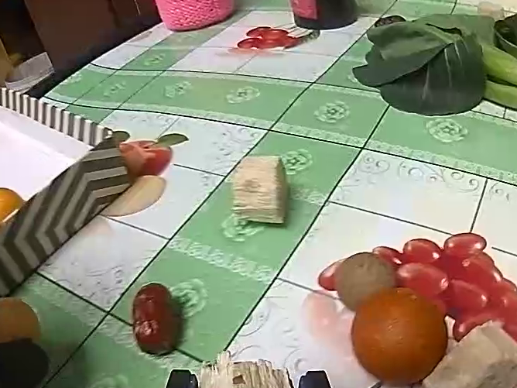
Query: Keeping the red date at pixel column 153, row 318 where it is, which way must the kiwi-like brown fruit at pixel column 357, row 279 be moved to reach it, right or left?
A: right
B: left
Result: B
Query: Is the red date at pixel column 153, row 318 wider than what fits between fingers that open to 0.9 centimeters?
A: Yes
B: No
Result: A
